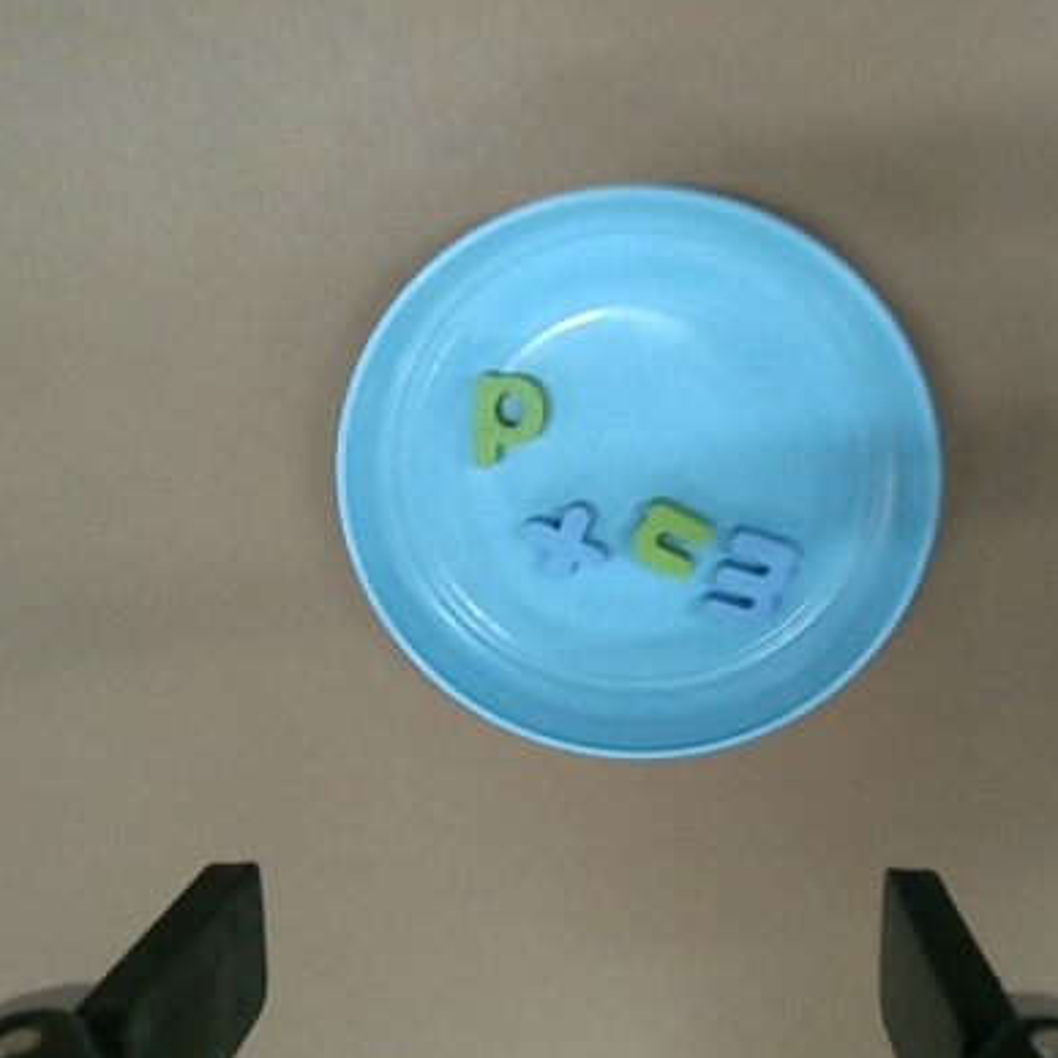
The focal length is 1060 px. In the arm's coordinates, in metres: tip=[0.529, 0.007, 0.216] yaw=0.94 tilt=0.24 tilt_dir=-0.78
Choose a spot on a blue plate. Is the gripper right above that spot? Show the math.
Blue plate: at (639, 429)
Where the gripper would land: (630, 504)
Gap right in the image ~ 0.004 m
Gap up in the image ~ 0.027 m
Image right, in the arm's axes = (cos(yaw), sin(yaw)) = (cos(0.94), sin(0.94)) = (0.590, 0.808)
Image up, in the arm's axes = (-sin(yaw), cos(yaw)) = (-0.808, 0.590)
Move = gap right * image right + gap up * image up = 0.004 * (0.590, 0.808) + 0.027 * (-0.808, 0.590) = (-0.019, 0.019) m
Goal = tip + move = (0.529, 0.007) + (-0.019, 0.019) = (0.510, 0.026) m
Distance to move = sqrt((-0.019)**2 + 0.019**2) = 0.027 m
Lined up (within 0.02 m)? 0.027 >= 0.02, so no
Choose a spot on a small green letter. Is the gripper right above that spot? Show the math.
Small green letter: at (505, 396)
Where the gripper would land: (630, 504)
Gap right in the image ~ -0.041 m
Gap up in the image ~ 0.039 m
Image right, in the arm's axes = (cos(yaw), sin(yaw)) = (cos(0.94), sin(0.94)) = (0.590, 0.808)
Image up, in the arm's axes = (-sin(yaw), cos(yaw)) = (-0.808, 0.590)
Move = gap right * image right + gap up * image up = -0.041 * (0.590, 0.808) + 0.039 * (-0.808, 0.590) = (-0.056, -0.010) m
Goal = tip + move = (0.529, 0.007) + (-0.056, -0.010) = (0.473, -0.003) m
Distance to move = sqrt((-0.056)**2 + (-0.010)**2) = 0.057 m
Lined up (within 0.02 m)? 0.057 >= 0.02, so no
